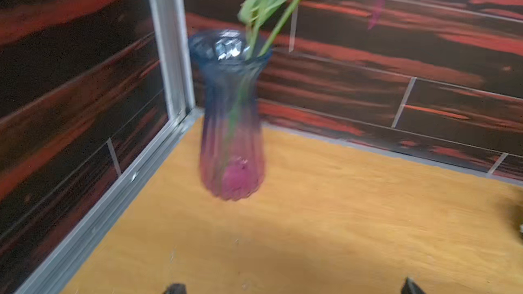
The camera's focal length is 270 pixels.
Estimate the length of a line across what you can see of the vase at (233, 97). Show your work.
Real span ≈ 23.2 cm
Edges: (228, 30), (242, 197)
Apparent span = sqrt((242 - 228)^2 + (197 - 30)^2) = 168 px
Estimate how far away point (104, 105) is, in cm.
42.9
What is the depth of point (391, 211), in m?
0.45
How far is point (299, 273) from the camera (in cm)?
35.9
